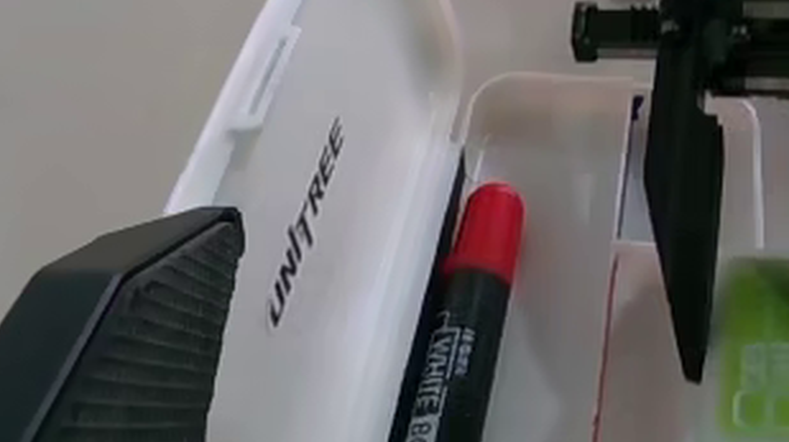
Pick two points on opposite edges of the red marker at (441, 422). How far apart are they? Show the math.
Actual span ≈ 1.9 cm
Endpoints: (399, 414), (484, 431)
Span in pixels = √((484 − 399)² + (431 − 414)²) = 87 px
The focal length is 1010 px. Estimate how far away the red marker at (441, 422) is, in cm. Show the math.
Distance from the camera = focal length × actual span / span in pixels = 1010 × 1.9 / 87 = 22.1 cm
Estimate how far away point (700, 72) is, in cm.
21.3
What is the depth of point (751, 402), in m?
0.175
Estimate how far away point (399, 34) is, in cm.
23.2
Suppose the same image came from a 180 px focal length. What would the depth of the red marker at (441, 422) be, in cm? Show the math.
Distance from the camera = focal length × actual span / span in pixels = 180 × 1.9 / 87 = 3.9 cm
